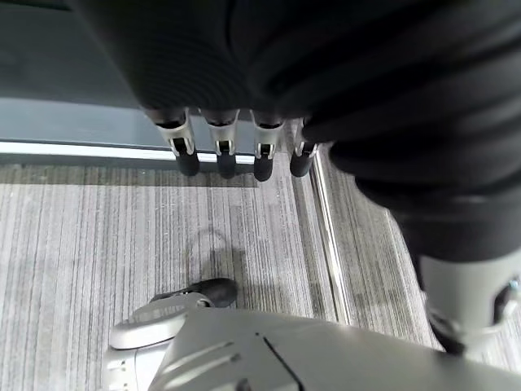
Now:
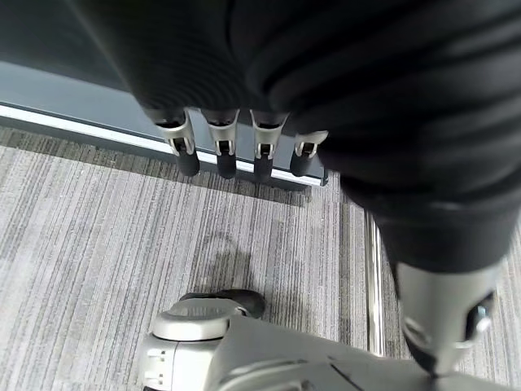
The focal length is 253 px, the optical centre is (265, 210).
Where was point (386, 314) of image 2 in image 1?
[350, 270]
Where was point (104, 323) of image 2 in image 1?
[73, 345]
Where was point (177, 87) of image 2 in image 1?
on the gripper
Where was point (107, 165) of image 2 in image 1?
[39, 182]
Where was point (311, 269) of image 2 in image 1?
[275, 245]
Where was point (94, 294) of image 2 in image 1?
[54, 318]
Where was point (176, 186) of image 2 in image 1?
[120, 191]
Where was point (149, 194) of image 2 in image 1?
[92, 204]
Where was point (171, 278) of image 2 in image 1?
[135, 285]
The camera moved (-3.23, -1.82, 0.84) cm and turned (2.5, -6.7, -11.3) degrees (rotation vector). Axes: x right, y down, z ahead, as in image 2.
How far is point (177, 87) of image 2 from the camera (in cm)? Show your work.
Same point in image 1: it moves with the camera, so can't triangulate
Depth ≈ 8.0 cm
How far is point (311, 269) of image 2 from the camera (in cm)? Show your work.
Same point in image 1: (275, 245)
Lens distortion: small
Corrected for the turn = (275, 245) rotated by (-2.5, 6.7, 11.3) degrees = (297, 261)
Parallax in x = 297 - 311 = -14 px
Pixels from centre = 297 - 265 = 32 px
Depth = (focal length · move right - pixels from centre · move ahead) / parallax = (253 · (-3.23) - 32 · 0.84) / (-14) = (-817.19 - 26.88) / (-14) = -844.07 / (-14) = 60.3 cm
